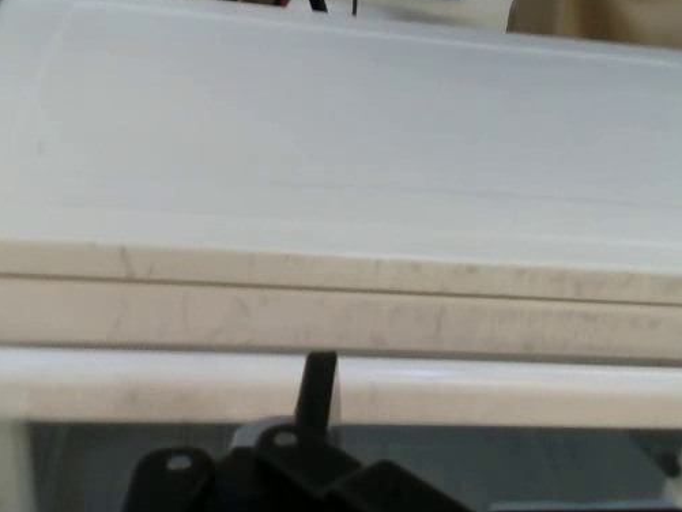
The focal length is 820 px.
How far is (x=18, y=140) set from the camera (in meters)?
0.38

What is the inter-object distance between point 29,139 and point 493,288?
0.22m

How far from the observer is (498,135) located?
468mm

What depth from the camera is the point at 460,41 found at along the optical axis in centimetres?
62.2

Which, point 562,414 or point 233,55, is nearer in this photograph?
point 562,414

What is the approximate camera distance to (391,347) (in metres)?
0.36

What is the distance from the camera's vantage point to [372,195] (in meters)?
0.38

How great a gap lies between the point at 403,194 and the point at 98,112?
16.0cm

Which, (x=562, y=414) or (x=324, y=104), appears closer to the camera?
(x=562, y=414)

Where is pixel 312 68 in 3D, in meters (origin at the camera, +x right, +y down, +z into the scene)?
(-0.018, -0.120, 0.523)

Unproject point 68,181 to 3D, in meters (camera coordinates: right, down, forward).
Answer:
(-0.115, -0.032, 0.355)

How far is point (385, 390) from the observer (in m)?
0.31

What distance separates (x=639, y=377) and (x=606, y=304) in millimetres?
45

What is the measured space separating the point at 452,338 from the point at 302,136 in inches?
5.52

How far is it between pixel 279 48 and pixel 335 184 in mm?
194

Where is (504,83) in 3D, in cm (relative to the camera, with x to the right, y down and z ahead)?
(11.0, -11.7, 55.1)

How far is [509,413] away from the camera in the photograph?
31.8 cm

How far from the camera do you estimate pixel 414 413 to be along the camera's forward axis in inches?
12.35

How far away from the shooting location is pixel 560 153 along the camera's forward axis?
459 millimetres

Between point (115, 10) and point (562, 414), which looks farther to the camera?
point (115, 10)

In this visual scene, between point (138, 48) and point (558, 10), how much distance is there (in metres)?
0.56
